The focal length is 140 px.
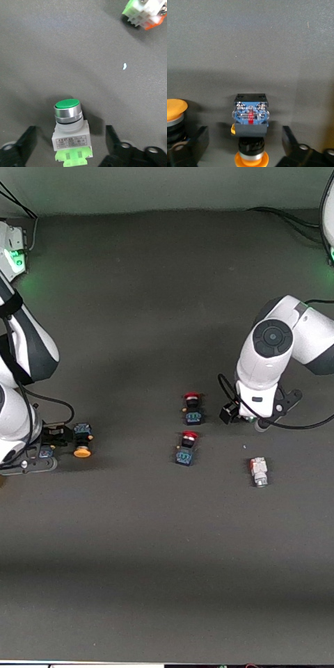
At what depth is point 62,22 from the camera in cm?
13.4

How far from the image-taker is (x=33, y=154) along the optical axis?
0.522 ft

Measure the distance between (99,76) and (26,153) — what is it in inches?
4.12

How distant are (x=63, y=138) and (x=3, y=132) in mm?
79

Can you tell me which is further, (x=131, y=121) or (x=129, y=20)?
(x=131, y=121)

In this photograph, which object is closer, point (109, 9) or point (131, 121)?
point (109, 9)

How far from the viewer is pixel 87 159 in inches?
6.45

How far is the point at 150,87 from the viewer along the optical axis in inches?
5.95

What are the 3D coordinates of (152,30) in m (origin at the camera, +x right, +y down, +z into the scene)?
(0.071, -0.055, 0.140)

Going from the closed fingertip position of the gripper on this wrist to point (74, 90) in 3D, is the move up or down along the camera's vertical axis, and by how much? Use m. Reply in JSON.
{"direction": "up", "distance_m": 0.056}

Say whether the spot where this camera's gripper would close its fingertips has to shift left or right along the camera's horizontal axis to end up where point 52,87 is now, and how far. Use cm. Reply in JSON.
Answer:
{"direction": "left", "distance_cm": 1.9}

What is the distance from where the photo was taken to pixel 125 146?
0.351 ft

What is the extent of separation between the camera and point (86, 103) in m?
0.151

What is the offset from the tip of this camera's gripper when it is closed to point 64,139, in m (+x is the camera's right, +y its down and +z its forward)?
(-0.003, -0.011, -0.037)

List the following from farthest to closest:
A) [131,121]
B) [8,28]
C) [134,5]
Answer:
[131,121]
[8,28]
[134,5]

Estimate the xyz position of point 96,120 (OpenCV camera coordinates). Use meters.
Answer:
(0.015, 0.042, 0.155)

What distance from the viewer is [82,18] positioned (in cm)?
13.5

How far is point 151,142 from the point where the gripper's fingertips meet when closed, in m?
0.097

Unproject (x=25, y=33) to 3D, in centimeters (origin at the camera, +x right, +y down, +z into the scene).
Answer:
(-5.8, -5.1, 13.4)

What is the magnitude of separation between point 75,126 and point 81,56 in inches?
2.77

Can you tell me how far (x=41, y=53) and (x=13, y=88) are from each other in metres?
0.049

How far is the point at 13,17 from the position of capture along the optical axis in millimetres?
131

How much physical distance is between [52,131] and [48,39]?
0.337 ft

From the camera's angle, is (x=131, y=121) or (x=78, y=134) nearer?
(x=78, y=134)

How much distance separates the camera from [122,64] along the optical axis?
0.475 ft

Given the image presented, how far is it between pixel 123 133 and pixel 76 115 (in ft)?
0.227

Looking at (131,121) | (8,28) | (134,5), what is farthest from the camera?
(131,121)
